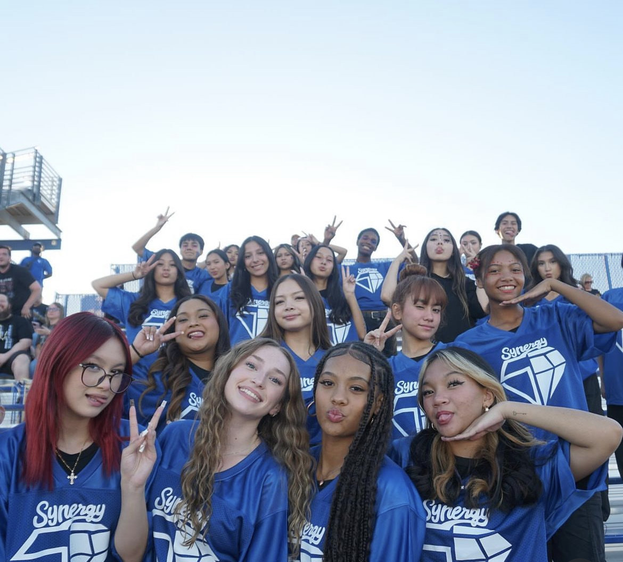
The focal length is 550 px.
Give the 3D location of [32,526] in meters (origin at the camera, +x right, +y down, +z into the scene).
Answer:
(-1.12, 0.98, 2.19)

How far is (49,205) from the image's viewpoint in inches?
810

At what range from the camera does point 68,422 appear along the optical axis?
96.9 inches

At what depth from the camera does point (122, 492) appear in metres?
2.31

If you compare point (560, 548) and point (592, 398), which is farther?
point (592, 398)

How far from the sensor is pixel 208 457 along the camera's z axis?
2.50 meters

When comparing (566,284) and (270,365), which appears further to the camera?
(566,284)

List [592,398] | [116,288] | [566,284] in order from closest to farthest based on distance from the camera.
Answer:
1. [566,284]
2. [592,398]
3. [116,288]

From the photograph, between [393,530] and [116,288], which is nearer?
[393,530]

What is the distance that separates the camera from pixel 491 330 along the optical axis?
3.47 meters

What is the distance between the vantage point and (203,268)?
768 centimetres

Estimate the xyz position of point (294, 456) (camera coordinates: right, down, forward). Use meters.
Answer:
(-0.08, 0.82, 2.57)

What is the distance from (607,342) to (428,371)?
126cm

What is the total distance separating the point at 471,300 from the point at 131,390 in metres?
2.89

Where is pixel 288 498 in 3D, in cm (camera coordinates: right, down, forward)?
(-10, 95, 239)

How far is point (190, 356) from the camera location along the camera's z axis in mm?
3627

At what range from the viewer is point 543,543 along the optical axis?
2.26 meters

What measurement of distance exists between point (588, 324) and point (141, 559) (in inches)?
106

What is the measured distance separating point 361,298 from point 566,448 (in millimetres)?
3700

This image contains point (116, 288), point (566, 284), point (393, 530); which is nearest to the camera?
point (393, 530)

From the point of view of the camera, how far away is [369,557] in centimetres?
216

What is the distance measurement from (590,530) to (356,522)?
137 centimetres

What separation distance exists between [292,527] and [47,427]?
1128mm
